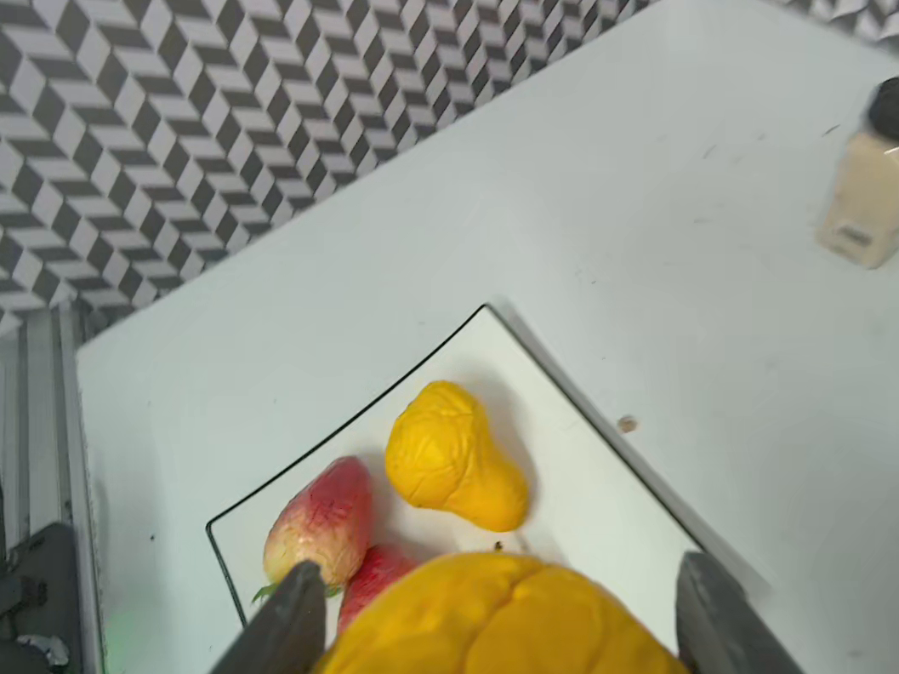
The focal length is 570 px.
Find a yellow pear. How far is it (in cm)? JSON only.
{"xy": [453, 457], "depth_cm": 29.1}
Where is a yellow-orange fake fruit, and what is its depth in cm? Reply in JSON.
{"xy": [492, 655], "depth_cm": 7.1}
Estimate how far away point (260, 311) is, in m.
0.457
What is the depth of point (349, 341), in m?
0.421
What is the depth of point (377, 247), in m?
0.473
